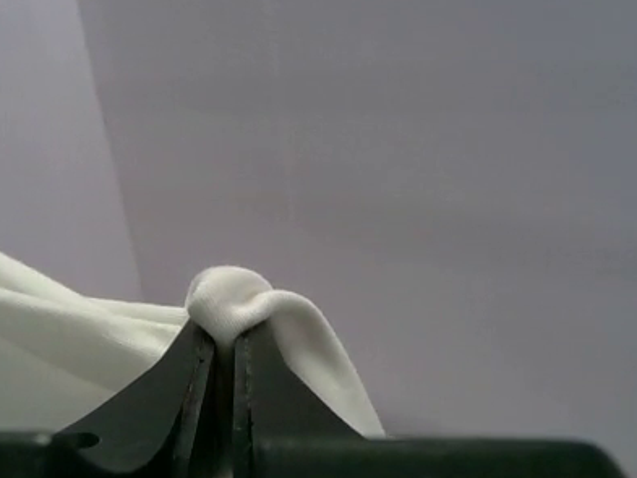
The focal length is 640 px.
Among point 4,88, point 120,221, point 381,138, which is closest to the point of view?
point 381,138

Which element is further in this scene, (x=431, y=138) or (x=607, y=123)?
(x=431, y=138)

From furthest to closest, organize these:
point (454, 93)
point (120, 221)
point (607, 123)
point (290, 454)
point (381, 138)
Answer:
point (120, 221) > point (381, 138) > point (454, 93) > point (607, 123) > point (290, 454)

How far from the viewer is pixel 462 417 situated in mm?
959

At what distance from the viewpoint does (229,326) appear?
0.123 m

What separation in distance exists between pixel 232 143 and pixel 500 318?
0.470 metres

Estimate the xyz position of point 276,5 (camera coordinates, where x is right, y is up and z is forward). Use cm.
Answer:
(-5.8, 31.5, 85.9)

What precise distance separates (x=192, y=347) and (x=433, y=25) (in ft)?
2.369

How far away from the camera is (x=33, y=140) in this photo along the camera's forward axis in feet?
3.250

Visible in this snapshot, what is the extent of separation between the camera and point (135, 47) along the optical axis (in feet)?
3.347

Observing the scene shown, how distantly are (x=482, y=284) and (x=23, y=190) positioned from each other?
71.7cm

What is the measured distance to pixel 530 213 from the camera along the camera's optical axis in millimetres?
788

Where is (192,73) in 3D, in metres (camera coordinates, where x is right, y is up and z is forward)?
(-0.198, 0.258, 0.981)

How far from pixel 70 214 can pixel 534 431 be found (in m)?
0.811

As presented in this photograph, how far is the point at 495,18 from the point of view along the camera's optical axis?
28.55 inches

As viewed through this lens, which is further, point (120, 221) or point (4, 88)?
point (120, 221)

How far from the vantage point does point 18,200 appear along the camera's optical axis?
981 millimetres

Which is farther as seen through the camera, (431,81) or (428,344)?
(428,344)

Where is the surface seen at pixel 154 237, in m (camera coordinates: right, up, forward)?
(-0.310, 0.003, 1.176)

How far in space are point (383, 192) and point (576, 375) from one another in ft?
1.123

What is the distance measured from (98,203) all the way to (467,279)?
25.95 inches

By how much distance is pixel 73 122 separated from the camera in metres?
1.054

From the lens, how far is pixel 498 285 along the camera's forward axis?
84.8cm
